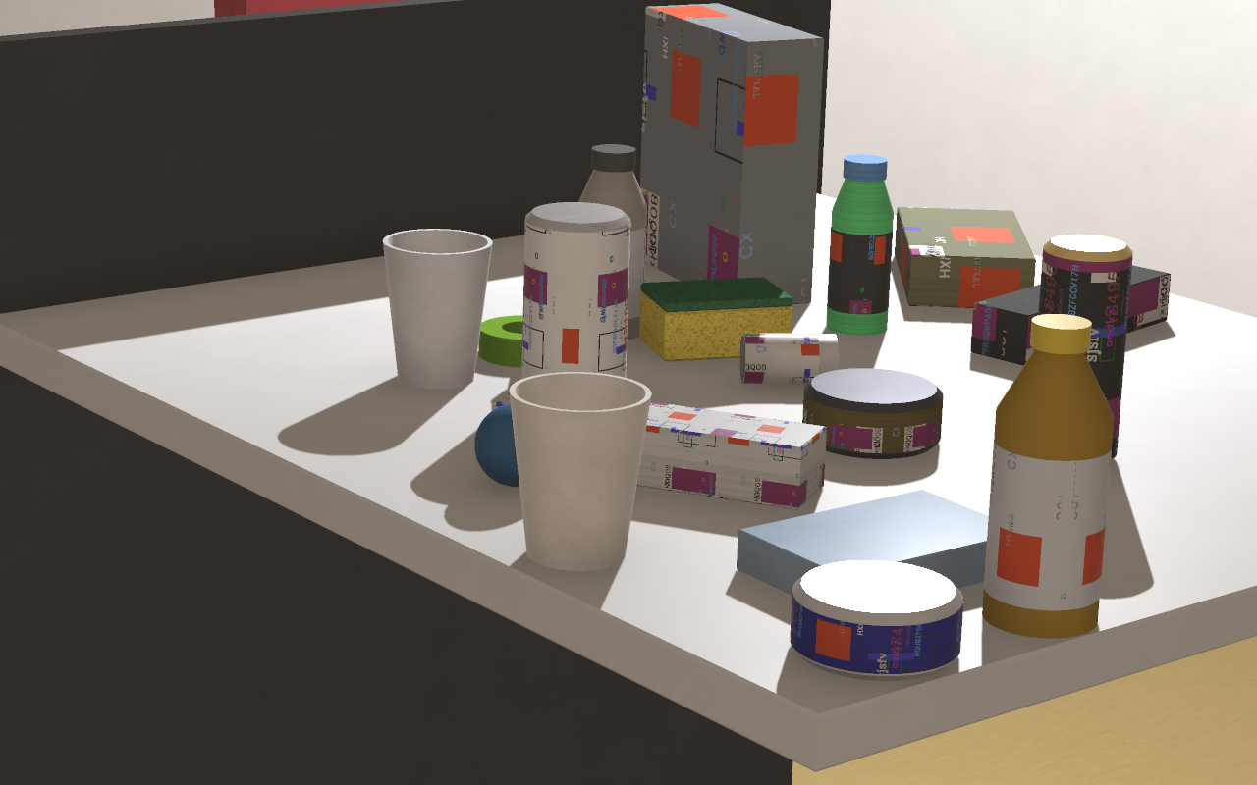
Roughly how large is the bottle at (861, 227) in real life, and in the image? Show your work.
Physical size ≈ 12.5 cm
Edges: (855, 335), (866, 155)
Size in pixels = √((866 − 855)² + (335 − 155)²) = 180 px
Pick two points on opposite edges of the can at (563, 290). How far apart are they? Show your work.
Physical size ≈ 6.5 cm
Edges: (523, 289), (627, 292)
Size in pixels = √((627 − 523)² + (292 − 289)²) = 104 px
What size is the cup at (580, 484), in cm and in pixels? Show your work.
Physical size ≈ 11.2 cm
Edges: (580, 372), (580, 570)
Size in pixels = 570 − 372 = 198 px
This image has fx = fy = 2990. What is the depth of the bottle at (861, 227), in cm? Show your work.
Distance from the camera = focal length × physical size / size in pixels = 2990 × 12.5 / 180 = 207.6 cm
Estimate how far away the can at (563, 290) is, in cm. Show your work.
Distance from the camera = focal length × physical size / size in pixels = 2990 × 6.5 / 104 = 186.9 cm
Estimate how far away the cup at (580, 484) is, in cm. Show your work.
Distance from the camera = focal length × physical size / size in pixels = 2990 × 11.2 / 198 = 169.1 cm
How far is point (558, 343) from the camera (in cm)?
185.8
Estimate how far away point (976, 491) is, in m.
1.75
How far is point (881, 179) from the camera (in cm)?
205.1
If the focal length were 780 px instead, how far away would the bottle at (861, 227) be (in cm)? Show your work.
Distance from the camera = focal length × physical size / size in pixels = 780 × 12.5 / 180 = 54.2 cm
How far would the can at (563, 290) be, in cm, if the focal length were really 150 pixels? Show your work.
Distance from the camera = focal length × physical size / size in pixels = 150 × 6.5 / 104 = 9.4 cm
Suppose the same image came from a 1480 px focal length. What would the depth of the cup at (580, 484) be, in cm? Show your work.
Distance from the camera = focal length × physical size / size in pixels = 1480 × 11.2 / 198 = 83.7 cm
